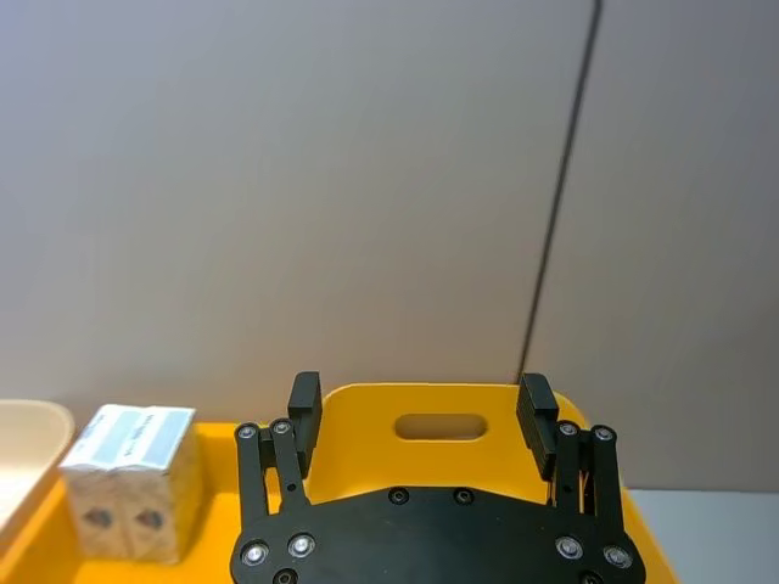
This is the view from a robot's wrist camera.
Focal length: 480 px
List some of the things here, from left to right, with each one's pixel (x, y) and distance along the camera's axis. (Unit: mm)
- beige plastic bowl: [34, 434]; 407 mm
- yellow plastic tray: [358, 450]; 411 mm

